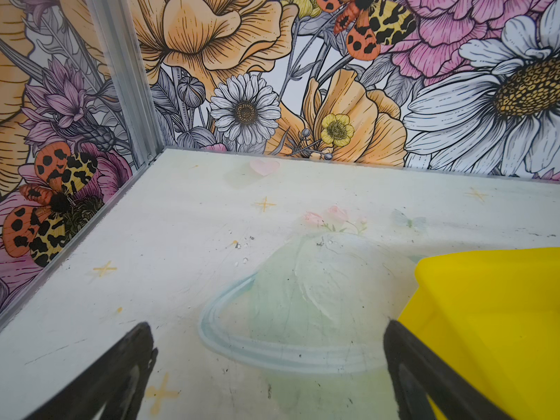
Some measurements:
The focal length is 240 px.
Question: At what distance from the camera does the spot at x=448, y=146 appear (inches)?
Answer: 16.9 inches

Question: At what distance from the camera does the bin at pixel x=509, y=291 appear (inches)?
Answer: 8.1 inches

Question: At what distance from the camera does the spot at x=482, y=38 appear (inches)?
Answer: 13.1 inches

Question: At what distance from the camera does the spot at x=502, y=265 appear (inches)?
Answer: 7.2 inches

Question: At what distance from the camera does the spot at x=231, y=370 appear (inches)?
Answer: 7.3 inches

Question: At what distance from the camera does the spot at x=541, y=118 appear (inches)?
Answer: 15.3 inches

